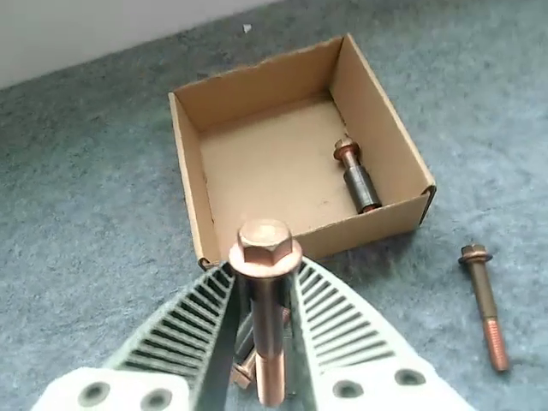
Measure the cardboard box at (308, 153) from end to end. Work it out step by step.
Actual size ≈ 15.2 cm
Endpoints: (185, 191), (402, 125)
Size in pixels = √((402 − 185)² + (191 − 125)²) = 227 px
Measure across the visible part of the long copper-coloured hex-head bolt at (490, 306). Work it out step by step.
Actual size ≈ 7.1 cm
Endpoints: (471, 245), (508, 362)
Size in pixels = √((508 − 471)² + (362 − 245)²) = 123 px
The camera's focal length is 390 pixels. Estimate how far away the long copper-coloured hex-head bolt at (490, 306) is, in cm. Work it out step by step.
Depth = focal length × actual size ÷ size in pixels = 390 × 7.1 ÷ 123 = 22.5 cm
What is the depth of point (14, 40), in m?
0.39
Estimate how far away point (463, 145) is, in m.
0.30
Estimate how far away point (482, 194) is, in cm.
28.2
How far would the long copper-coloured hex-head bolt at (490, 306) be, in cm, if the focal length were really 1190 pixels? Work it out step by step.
Depth = focal length × actual size ÷ size in pixels = 1190 × 7.1 ÷ 123 = 68.7 cm
